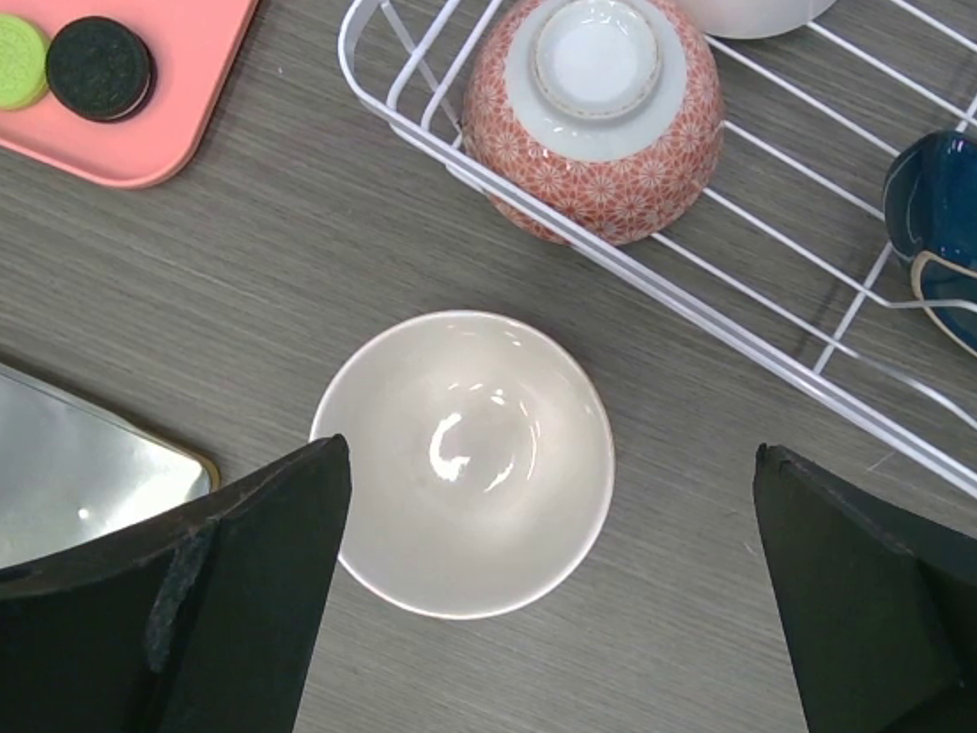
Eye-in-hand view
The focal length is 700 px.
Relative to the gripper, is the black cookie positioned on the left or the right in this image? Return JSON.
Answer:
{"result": "left"}
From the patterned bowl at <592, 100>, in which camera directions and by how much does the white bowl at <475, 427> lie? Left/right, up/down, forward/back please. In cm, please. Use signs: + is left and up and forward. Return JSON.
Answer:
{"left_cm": 5.1, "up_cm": -12.6, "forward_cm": 6.1}
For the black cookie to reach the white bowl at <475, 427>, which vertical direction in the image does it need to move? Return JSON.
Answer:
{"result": "down"}
